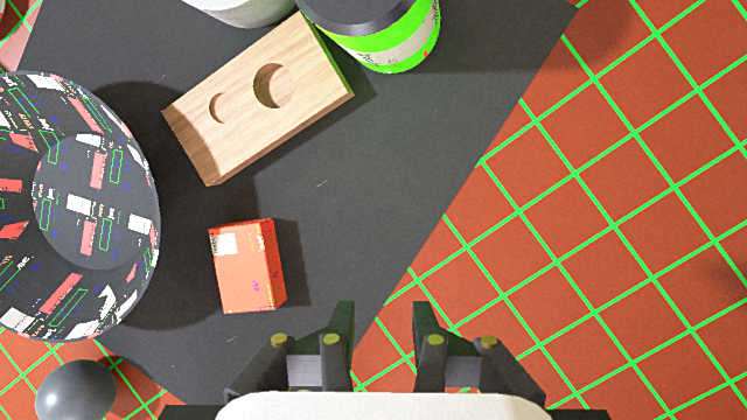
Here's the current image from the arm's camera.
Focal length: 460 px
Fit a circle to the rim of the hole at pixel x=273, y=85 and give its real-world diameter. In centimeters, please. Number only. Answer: 3.1
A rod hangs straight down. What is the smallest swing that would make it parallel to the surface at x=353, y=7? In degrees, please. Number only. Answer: 90
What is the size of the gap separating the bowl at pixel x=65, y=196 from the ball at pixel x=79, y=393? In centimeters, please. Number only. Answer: 3.9
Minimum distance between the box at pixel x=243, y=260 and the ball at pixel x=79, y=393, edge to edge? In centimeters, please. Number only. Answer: 12.5
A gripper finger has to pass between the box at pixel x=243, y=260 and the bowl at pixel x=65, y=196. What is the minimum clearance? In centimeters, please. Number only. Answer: 3.2
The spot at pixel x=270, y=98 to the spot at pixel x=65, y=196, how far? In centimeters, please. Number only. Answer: 19.6
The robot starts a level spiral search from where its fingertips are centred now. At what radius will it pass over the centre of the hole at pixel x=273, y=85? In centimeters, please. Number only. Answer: 14.2
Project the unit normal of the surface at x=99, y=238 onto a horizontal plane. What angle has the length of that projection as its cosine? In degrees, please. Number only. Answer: 90
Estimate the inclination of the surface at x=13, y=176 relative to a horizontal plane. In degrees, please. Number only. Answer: 50
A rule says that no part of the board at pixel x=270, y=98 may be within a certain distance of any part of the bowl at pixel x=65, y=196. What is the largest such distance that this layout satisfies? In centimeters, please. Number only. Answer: 2.7
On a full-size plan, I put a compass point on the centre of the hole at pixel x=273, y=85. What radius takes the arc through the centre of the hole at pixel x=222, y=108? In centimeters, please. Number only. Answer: 4.2
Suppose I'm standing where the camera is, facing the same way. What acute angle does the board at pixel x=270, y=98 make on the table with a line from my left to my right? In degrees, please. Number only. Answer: 31
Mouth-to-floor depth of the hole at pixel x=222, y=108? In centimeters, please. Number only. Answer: 0.3
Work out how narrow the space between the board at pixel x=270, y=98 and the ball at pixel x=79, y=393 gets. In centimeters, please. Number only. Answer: 18.3
